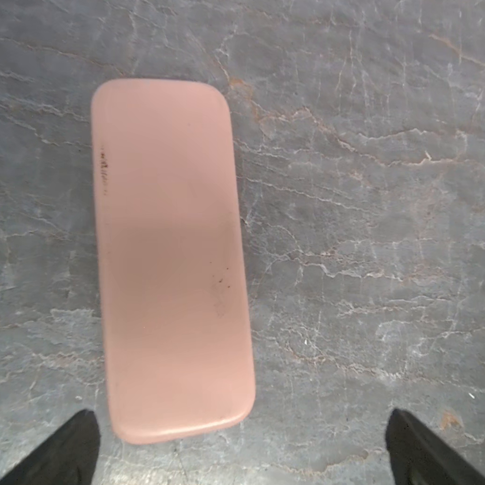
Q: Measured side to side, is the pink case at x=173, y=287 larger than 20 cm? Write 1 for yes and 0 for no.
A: 0
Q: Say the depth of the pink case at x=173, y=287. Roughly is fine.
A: Around 0.15 m
